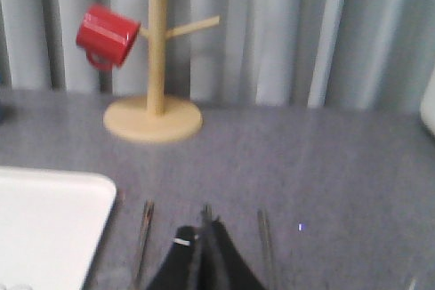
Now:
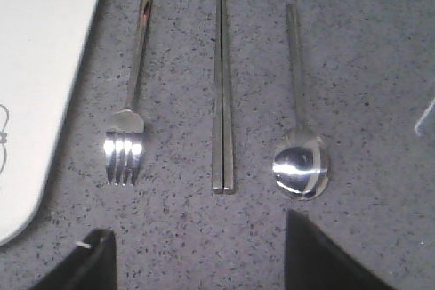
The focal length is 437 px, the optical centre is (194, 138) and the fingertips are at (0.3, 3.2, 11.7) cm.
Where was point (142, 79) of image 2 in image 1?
[143, 267]
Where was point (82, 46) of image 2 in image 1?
[97, 241]
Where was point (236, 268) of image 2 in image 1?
out of view
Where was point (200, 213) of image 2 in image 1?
out of view
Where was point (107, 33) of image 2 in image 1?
[117, 231]
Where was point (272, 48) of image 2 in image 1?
[248, 242]
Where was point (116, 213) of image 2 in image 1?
out of view
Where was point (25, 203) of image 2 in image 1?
out of view
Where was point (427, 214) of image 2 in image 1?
out of view
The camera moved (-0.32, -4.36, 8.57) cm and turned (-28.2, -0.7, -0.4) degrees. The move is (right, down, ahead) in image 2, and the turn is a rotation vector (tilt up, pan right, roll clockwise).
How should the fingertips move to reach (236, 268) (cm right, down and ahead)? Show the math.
In image 1: out of view, so can't triangulate
Depth ≈ 24.9 cm
Right of the camera = (x − centre x) × depth / focal length = (236 − 194) × 24.9 / 437 = 2.4 cm
Down from the camera = (y − centre y) × depth / focal length = (268 − 138) × 24.9 / 437 = 7.4 cm
From the fingertips = (right, down, depth) − fingertips = (2.4, 7.4, 24.9) − (0.3, 3.2, 11.7) = (2.1, 4.2, 13.2) cm
Between the fingers? no
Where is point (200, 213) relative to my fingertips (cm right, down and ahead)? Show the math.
In image 1: out of view, so can't triangulate
Depth ≈ 26.7 cm
Right of the camera = (x − centre x) × depth / focal length = (200 − 194) × 26.7 / 437 = 0.4 cm
Down from the camera = (y − centre y) × depth / focal length = (213 − 138) × 26.7 / 437 = 4.6 cm
From the fingertips = (right, down, depth) − fingertips = (0.4, 4.6, 26.7) − (0.3, 3.2, 11.7) = (0.1, 1.4, 15.0) cm
Between the fingers? no
